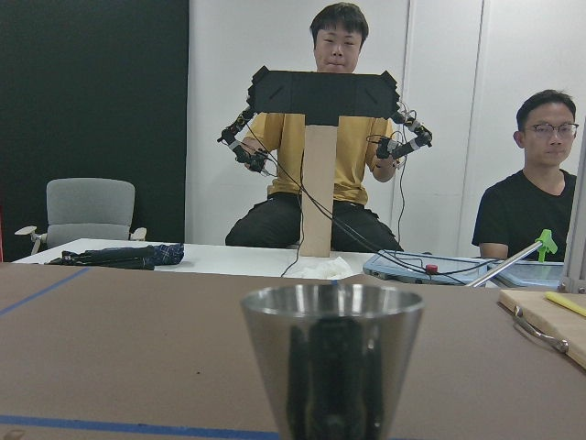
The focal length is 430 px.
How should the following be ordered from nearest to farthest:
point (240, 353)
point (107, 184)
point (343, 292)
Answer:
point (343, 292) < point (240, 353) < point (107, 184)

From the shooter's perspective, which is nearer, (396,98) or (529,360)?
(529,360)

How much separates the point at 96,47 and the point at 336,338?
2.58 metres

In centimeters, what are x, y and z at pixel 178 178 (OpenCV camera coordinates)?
(-64.9, -24.7, 239.4)

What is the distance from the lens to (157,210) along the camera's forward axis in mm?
2400

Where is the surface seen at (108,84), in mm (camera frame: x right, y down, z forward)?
(-997, -740, 2291)

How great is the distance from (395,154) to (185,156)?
1401 mm

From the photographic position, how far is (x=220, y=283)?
25.52 inches

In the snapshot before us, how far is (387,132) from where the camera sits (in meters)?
1.70

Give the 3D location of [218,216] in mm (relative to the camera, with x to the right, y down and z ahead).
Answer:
(-453, -33, 2567)

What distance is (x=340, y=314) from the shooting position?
10.8 centimetres

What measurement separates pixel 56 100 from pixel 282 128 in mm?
1356

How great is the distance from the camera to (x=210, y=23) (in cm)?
240.1

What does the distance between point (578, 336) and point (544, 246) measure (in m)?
0.89

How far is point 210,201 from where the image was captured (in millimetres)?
2551

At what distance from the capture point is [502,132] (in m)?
2.50

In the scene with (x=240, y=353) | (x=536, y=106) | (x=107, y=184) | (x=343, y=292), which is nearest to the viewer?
(x=343, y=292)

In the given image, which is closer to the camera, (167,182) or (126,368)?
(126,368)

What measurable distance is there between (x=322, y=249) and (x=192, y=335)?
85.8 cm

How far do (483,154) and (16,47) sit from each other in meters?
2.65

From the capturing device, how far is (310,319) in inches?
4.20

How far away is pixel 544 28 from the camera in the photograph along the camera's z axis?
241.0cm

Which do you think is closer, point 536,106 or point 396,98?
point 396,98
